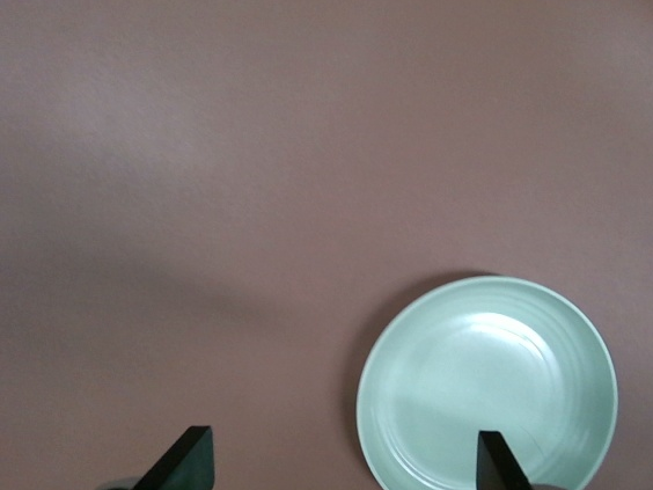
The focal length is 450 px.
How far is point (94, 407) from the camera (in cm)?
33.8
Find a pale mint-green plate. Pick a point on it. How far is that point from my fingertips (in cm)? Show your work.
Where the fingertips would meet: pixel (346, 451), depth: about 16.4 cm
Pale mint-green plate: pixel (490, 352), depth: about 34.8 cm
Ahead = object depth - fingertip depth = 34.8 - 16.4 = 18.4 cm
Right of the fingertips: about 10.0 cm
Down from the fingertips: about -0.7 cm
Straight-line distance = sqrt(ahead^2 + right^2 + down^2) = sqrt(18.4^2 + 10.0^2 + (-0.7)^2) = 21.0 cm
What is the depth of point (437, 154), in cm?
33.8
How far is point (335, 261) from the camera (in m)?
0.341
